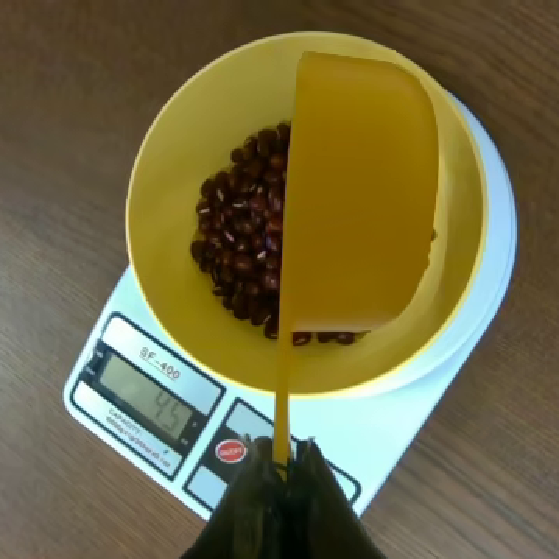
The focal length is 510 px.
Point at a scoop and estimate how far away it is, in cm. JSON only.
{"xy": [363, 142], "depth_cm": 9.6}
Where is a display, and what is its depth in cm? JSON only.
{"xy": [125, 380], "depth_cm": 24.4}
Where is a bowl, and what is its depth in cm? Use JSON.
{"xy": [235, 100], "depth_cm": 18.8}
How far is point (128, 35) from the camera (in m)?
0.274
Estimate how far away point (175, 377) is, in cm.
23.6
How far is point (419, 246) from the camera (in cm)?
9.8
